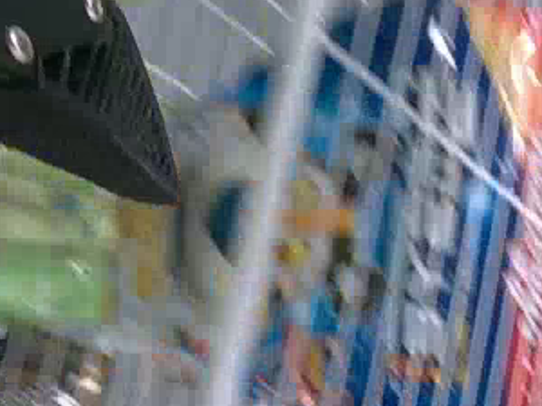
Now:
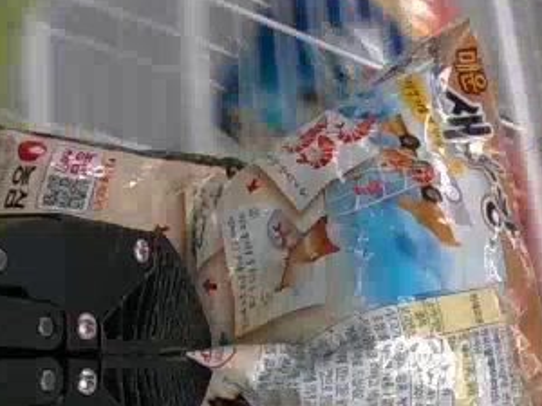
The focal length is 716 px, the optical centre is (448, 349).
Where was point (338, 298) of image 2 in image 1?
out of view
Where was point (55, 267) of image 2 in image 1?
moved
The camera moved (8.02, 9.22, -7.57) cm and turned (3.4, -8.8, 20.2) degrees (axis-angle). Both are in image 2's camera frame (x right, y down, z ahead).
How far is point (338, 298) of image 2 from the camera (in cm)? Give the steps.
In image 1: out of view, so can't triangulate
Depth ≈ 17.5 cm
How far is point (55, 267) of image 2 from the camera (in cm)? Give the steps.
In image 1: it moved, so can't triangulate
Depth ≈ 12.5 cm
